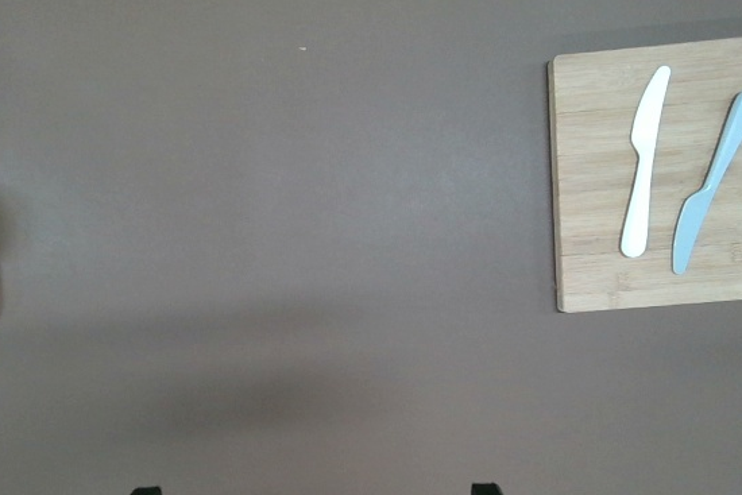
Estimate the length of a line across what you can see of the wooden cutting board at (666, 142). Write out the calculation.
Actual span ≈ 23.7 cm
Endpoints: (663, 46), (673, 304)
Span in the image = √((673 - 663)² + (304 - 46)²) = 258 px
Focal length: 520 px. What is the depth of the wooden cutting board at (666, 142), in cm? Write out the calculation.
Depth = focal length × actual span / span in the image = 520 × 23.7 / 258 = 47.8 cm
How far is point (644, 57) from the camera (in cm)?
46.8
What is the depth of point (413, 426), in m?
0.53
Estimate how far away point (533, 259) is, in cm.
50.7
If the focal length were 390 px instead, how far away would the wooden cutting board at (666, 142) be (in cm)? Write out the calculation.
Depth = focal length × actual span / span in the image = 390 × 23.7 / 258 = 35.8 cm
